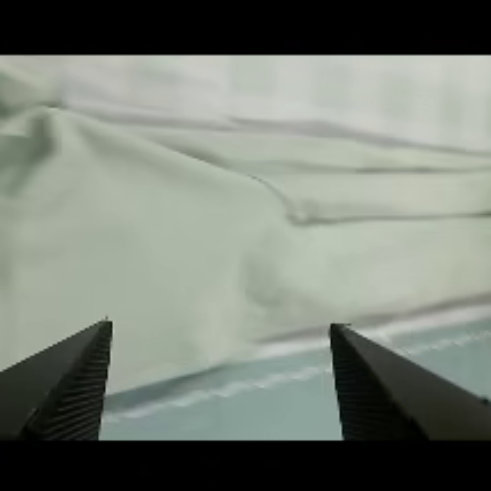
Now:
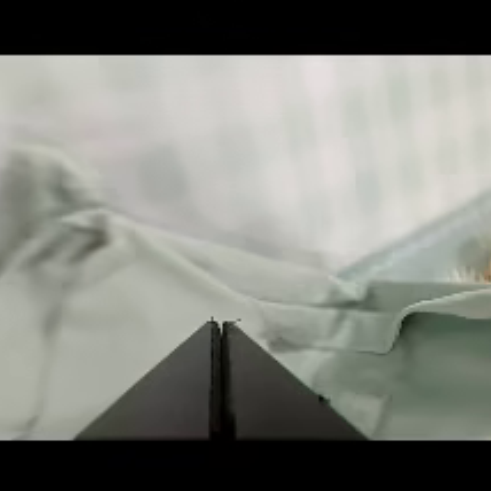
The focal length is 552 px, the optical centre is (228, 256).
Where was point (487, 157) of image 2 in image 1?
out of view
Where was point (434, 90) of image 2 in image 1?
out of view
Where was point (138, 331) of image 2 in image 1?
[337, 310]
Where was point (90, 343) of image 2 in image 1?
[301, 305]
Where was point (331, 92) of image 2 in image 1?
out of view
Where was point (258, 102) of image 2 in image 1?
[463, 142]
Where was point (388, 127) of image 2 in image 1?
out of view
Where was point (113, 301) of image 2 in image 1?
[326, 275]
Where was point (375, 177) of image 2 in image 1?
out of view
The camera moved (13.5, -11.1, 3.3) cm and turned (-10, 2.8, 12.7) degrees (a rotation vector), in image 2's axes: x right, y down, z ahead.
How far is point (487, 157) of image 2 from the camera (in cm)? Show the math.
In image 1: out of view, so can't triangulate
Depth: about 70.7 cm
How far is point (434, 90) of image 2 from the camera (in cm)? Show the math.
In image 1: out of view, so can't triangulate
Depth: about 62.4 cm
